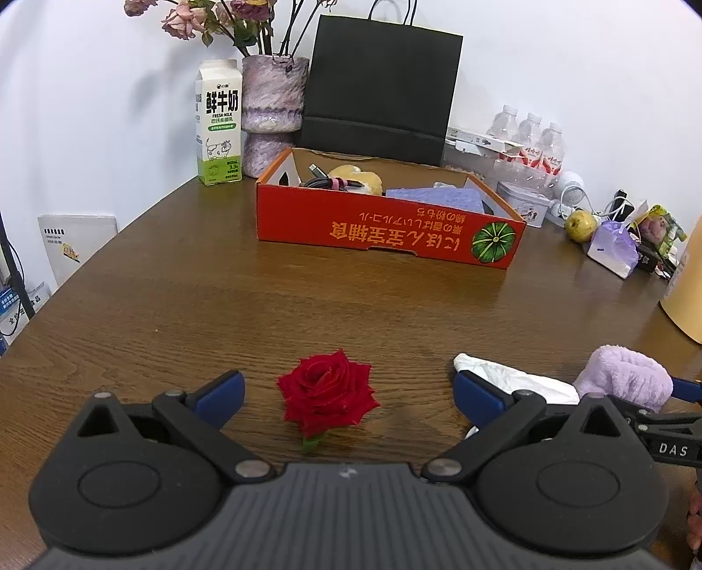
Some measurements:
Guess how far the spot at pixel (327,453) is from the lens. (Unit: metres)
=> 0.179 m
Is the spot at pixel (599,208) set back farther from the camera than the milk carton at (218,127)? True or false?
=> True
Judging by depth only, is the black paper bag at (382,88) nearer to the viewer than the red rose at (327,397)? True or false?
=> False
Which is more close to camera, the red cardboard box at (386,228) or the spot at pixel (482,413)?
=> The spot at pixel (482,413)
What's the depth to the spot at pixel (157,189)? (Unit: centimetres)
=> 70.8 cm
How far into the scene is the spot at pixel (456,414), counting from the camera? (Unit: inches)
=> 8.3 in
